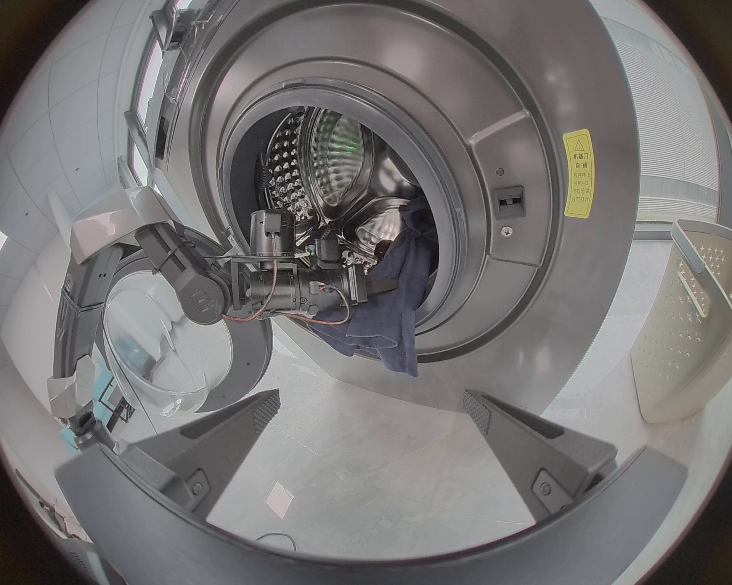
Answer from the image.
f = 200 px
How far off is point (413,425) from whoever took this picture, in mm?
Roughly 426 millimetres.
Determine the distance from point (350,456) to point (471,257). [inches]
My estimate is 21.4 inches.
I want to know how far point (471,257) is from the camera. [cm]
Point (471,257) sits about 15.0 centimetres away.
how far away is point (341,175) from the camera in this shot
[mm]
About 437 millimetres.
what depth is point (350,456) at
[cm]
It's about 41.9 centimetres away.
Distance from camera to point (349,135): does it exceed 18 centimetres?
Yes
